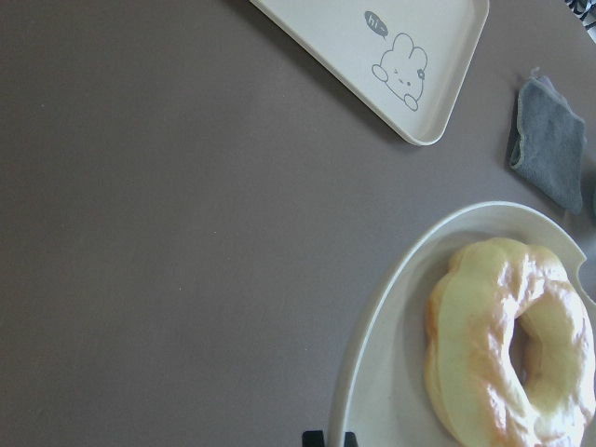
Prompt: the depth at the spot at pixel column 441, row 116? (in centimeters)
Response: Approximately 40.7 centimeters

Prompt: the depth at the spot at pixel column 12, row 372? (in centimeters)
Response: Approximately 22.6 centimeters

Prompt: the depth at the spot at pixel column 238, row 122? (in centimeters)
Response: Approximately 30.6 centimeters

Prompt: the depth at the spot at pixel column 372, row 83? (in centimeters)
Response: Approximately 37.2 centimeters

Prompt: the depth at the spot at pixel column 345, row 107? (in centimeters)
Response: Approximately 35.6 centimeters

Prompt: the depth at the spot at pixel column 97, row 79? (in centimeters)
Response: Approximately 26.0 centimeters

